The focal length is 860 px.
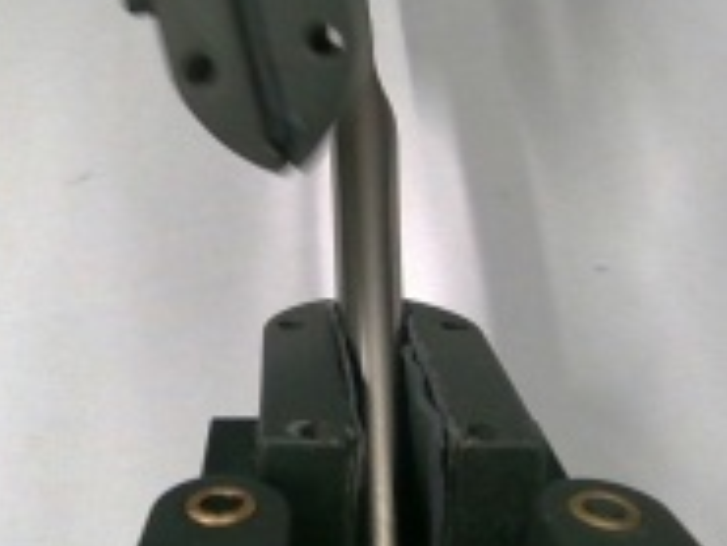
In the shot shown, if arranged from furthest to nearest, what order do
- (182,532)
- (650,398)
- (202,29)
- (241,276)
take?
(241,276)
(650,398)
(202,29)
(182,532)

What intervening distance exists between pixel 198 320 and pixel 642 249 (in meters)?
0.081

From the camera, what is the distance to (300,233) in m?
0.166

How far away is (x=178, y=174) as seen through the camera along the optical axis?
177 mm

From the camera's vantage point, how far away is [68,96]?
19.2 centimetres

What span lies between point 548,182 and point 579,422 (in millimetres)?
45

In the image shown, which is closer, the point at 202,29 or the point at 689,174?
the point at 202,29

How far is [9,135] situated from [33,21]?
0.032m

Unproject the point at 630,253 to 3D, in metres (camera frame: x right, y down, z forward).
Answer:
(0.046, -0.003, 0.153)

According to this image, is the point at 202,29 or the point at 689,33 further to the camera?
the point at 689,33

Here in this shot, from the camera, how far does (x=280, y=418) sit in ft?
0.252

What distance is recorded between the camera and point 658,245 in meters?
0.153

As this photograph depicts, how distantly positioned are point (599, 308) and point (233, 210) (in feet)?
0.236

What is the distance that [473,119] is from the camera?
0.169 m

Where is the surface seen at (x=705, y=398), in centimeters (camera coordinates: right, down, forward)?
(5.4, 2.0, 14.1)

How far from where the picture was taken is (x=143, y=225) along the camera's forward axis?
0.174 m

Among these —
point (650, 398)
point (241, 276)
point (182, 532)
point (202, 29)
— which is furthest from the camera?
point (241, 276)

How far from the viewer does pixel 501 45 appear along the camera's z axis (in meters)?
0.175

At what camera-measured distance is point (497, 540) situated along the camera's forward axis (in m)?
0.072

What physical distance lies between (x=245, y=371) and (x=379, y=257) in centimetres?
6.7

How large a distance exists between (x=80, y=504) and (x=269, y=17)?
105mm

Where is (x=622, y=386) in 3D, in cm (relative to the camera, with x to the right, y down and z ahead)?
(4.2, 1.9, 14.4)

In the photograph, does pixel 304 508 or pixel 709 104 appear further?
pixel 709 104
